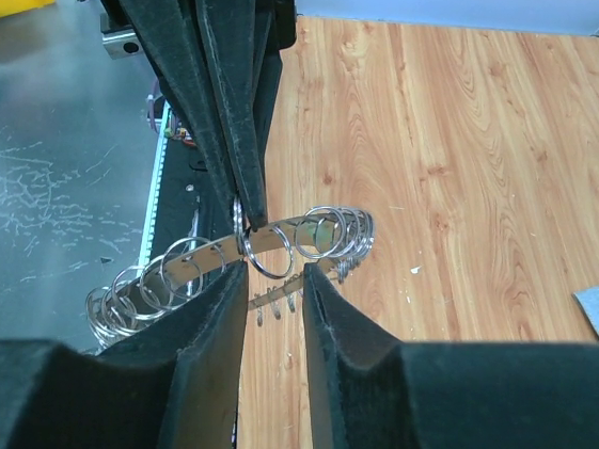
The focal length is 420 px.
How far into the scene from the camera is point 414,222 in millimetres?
585

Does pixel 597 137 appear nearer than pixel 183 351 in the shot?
No

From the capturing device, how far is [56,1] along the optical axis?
0.698 meters

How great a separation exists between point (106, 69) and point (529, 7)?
786 mm

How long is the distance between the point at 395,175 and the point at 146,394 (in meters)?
0.597

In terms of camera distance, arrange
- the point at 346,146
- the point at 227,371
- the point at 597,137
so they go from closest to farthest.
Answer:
the point at 227,371 → the point at 346,146 → the point at 597,137

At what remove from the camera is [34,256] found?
0.506 metres

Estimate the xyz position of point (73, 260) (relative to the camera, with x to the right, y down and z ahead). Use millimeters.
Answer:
(-281, 45, 509)

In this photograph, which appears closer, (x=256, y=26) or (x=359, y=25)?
(x=256, y=26)

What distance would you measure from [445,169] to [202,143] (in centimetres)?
56.4

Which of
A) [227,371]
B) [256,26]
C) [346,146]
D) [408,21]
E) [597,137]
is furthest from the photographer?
[408,21]

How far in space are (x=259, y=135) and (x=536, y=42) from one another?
83.4 cm

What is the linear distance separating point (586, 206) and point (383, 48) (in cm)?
41.5

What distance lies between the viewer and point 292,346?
49.6cm

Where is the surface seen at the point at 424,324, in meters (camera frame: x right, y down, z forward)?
(0.156, 0.125, 0.524)

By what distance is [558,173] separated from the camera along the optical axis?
64.9 centimetres

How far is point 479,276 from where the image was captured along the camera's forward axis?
1.836 feet

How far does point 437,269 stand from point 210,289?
1.614 ft

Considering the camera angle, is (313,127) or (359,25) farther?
(359,25)

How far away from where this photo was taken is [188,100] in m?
0.124

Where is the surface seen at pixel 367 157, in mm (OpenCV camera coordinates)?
(102, -101, 624)

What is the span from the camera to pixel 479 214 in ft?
1.973

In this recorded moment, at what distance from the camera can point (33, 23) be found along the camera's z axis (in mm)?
671
